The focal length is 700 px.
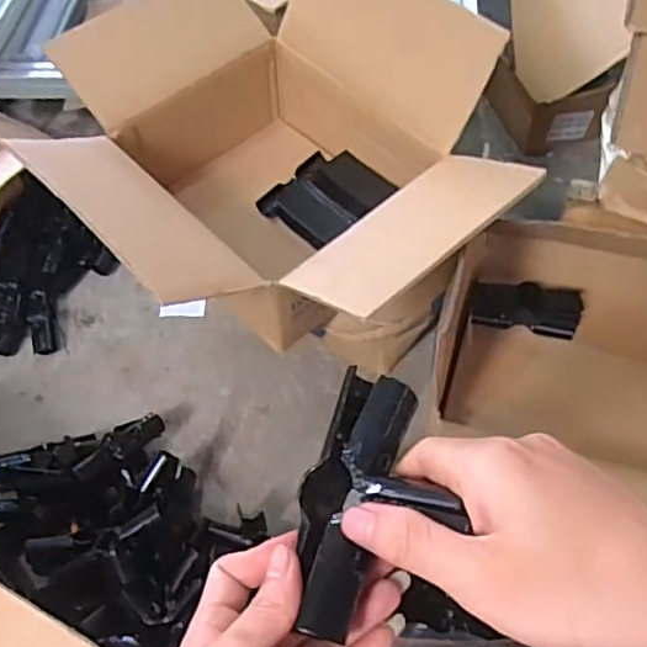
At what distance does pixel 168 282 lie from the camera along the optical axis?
63.6 cm

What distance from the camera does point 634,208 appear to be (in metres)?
0.863

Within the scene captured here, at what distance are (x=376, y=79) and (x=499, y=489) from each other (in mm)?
694

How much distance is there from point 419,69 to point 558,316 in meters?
0.351

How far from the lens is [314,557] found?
1.005 feet

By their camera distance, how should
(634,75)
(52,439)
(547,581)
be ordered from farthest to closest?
(52,439)
(634,75)
(547,581)

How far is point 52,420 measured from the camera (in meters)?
0.932

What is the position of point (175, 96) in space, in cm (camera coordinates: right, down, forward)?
(-18.3, -27.7, 88.6)

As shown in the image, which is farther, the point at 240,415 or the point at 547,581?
the point at 240,415

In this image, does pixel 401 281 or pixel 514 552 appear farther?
pixel 401 281

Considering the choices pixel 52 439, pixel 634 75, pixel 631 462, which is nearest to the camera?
pixel 634 75

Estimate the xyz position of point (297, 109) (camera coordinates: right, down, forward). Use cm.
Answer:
(-3.7, -29.6, 100.7)

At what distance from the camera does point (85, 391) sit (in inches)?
37.83

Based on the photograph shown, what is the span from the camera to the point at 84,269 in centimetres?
108.2

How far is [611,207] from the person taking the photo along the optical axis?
879 millimetres

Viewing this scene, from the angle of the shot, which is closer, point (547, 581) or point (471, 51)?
point (547, 581)

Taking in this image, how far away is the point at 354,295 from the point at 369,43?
35.4 cm

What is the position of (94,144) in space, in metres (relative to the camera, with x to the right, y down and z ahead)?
(-0.263, -0.203, 0.816)

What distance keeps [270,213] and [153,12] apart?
274 mm

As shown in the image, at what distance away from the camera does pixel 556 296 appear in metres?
0.926

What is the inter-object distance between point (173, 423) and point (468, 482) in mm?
693

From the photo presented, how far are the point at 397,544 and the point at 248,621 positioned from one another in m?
0.071

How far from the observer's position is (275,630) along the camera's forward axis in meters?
0.283
